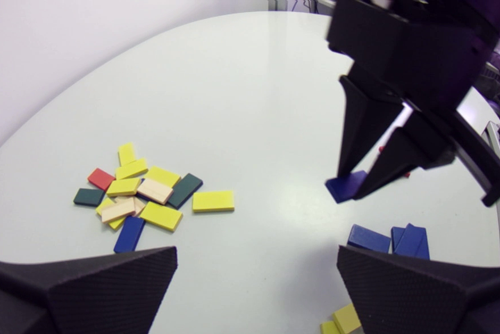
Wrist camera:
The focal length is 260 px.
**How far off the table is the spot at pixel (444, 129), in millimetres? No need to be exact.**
About 148 mm

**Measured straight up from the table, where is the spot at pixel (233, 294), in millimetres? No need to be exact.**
About 0 mm

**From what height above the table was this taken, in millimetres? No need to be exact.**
About 214 mm

